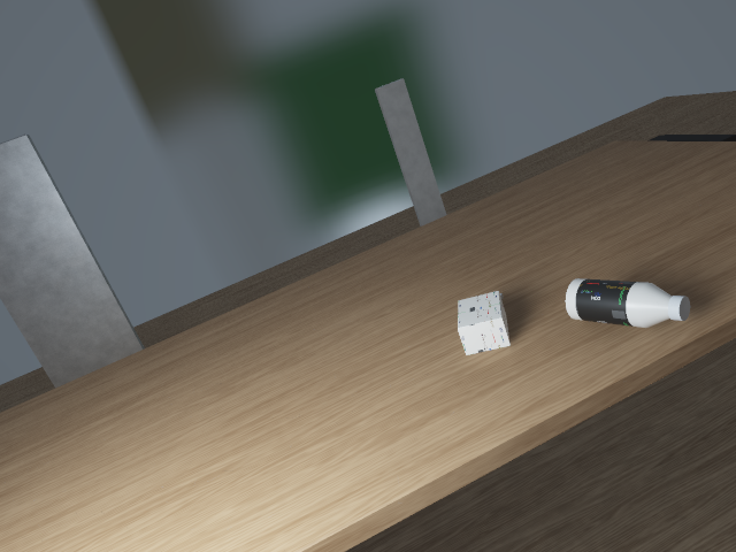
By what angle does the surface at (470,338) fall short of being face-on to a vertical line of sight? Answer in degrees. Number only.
90
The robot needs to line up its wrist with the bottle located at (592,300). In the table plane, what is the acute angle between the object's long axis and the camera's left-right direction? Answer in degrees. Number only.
49
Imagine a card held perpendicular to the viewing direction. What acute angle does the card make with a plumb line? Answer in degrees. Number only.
19
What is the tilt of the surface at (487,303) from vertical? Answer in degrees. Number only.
90
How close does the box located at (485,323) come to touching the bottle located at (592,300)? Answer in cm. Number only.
9
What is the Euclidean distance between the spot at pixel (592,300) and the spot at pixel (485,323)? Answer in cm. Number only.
14
